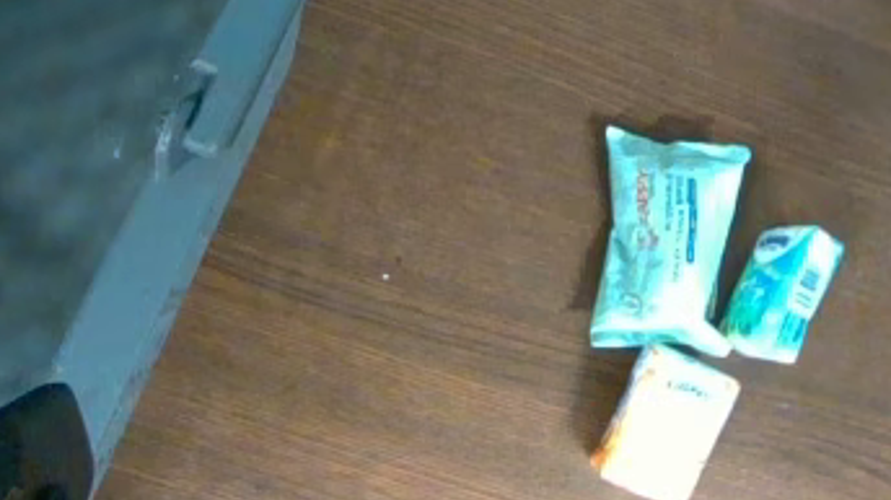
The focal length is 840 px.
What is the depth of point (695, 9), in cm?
54.6
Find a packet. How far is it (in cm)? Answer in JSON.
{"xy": [677, 180], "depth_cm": 49.1}
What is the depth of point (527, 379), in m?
0.476
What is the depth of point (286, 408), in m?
0.451
